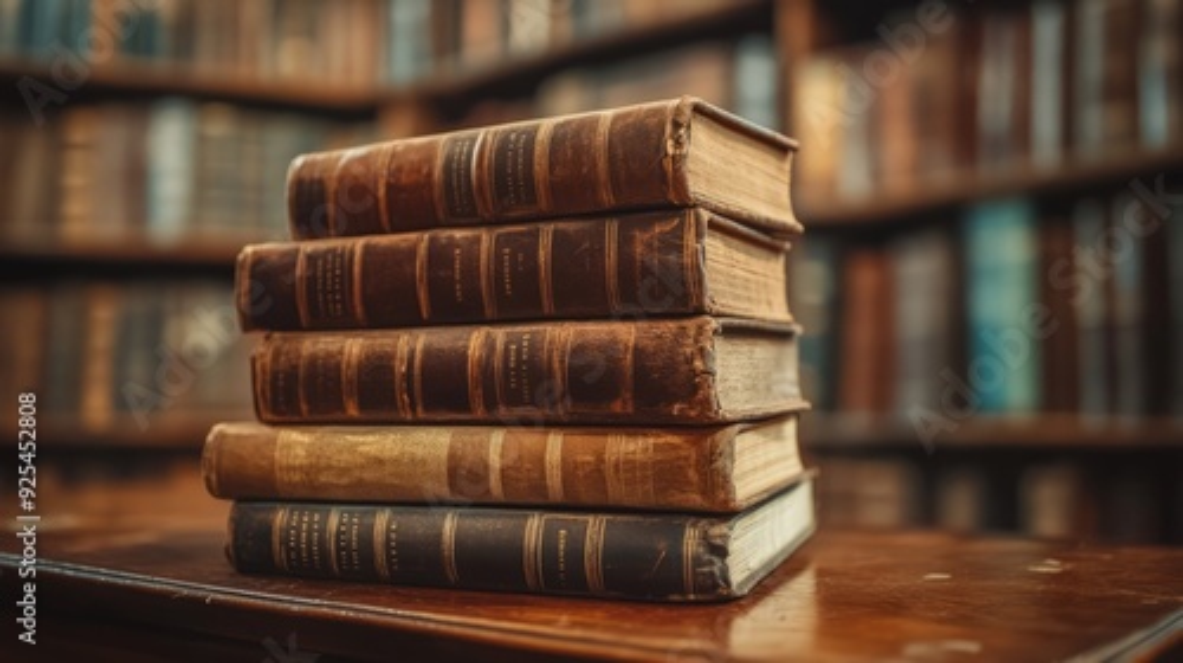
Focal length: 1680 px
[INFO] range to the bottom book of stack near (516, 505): 687 millimeters.
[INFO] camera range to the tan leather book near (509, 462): 683 millimeters.
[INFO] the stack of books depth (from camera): 683 millimeters.
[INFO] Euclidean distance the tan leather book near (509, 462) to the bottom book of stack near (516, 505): 18 millimeters.
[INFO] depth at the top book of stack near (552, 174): 688 millimeters.
